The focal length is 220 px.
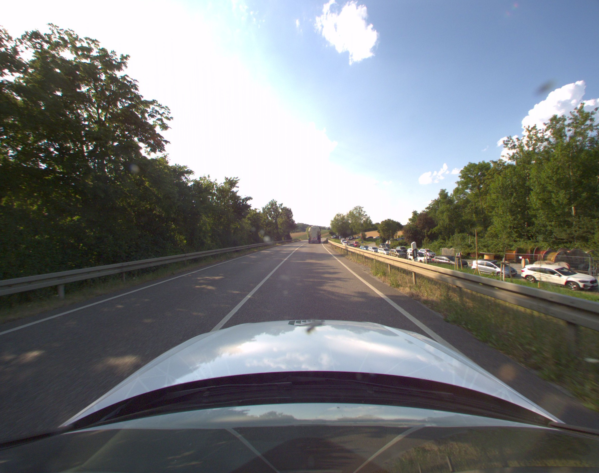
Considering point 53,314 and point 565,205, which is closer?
point 53,314

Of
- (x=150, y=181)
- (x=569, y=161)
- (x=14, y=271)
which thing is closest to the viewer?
(x=14, y=271)

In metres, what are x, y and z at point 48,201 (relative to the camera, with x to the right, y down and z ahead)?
(-8.99, -1.17, 7.90)

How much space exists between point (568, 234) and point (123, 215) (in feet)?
150

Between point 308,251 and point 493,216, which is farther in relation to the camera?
point 493,216

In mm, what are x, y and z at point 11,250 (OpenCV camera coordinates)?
(-9347, 494, 7167)

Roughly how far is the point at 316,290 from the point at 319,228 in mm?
40627

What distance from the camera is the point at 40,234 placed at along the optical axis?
812cm

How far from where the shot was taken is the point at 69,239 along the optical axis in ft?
28.8

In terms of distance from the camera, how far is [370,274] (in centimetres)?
915

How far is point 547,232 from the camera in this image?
32.2 metres

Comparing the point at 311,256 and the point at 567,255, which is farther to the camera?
the point at 567,255

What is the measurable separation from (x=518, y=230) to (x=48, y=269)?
174 ft

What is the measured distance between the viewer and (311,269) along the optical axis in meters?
10.7

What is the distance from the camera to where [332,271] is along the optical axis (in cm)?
1037

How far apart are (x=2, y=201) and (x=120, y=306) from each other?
6339mm

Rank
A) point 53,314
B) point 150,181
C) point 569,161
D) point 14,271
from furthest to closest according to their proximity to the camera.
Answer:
point 569,161, point 150,181, point 14,271, point 53,314

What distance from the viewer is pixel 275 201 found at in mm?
57279

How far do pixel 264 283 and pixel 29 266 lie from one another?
7.99 meters

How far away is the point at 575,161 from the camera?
2963 cm

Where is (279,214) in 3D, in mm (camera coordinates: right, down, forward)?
(-6612, -5552, 59868)

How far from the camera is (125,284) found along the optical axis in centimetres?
743

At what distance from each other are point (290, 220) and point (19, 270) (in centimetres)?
6201
